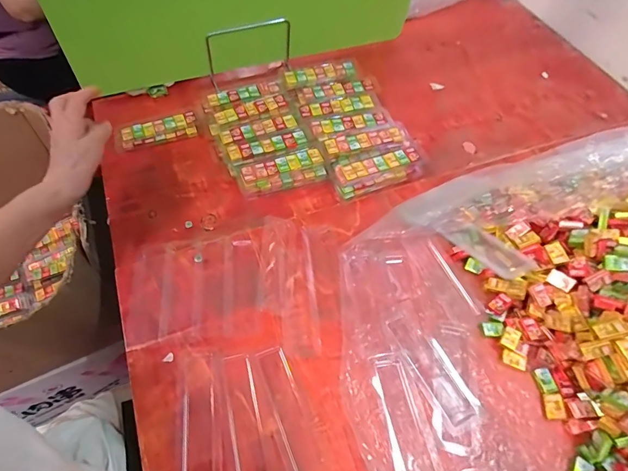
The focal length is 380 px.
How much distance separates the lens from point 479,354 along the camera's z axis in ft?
1.530

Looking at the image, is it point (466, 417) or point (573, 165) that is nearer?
point (466, 417)

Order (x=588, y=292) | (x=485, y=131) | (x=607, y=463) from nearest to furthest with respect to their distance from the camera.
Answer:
(x=607, y=463)
(x=588, y=292)
(x=485, y=131)

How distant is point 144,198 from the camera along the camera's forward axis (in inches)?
21.57

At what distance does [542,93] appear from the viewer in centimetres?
74.9

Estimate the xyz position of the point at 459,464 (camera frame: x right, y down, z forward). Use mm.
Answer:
(143, 229, 402)

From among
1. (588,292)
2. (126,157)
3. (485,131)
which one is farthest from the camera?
(485,131)

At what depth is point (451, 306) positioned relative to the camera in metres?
0.495

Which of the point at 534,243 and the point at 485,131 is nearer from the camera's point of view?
the point at 534,243

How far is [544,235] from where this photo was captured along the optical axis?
506mm

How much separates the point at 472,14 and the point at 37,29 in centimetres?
101.1

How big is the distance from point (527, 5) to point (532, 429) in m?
0.892

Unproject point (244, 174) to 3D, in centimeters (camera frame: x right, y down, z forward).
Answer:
(-10.0, -8.7, 53.9)

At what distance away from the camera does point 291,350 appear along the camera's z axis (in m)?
0.444

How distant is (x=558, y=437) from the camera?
429 millimetres

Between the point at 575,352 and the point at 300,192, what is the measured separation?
37.4cm

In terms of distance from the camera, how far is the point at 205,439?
15.45 inches

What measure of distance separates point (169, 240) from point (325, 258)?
0.702 ft

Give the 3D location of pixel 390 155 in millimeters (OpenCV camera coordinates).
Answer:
(111, -119, 582)

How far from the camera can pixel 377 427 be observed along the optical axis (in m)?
0.418

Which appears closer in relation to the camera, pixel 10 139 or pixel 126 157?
pixel 126 157

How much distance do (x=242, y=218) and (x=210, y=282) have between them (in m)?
0.104

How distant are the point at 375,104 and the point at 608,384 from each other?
47.3cm
